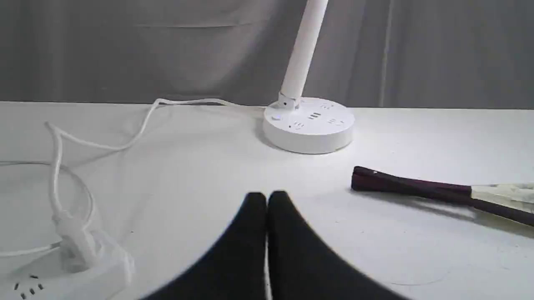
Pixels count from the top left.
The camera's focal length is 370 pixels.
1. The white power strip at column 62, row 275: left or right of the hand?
left
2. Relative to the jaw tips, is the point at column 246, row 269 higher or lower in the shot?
lower
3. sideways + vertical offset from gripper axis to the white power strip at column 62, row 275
left: 166mm, down: 153mm
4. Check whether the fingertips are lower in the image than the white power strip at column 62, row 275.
no
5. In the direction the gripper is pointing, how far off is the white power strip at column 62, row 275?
150mm
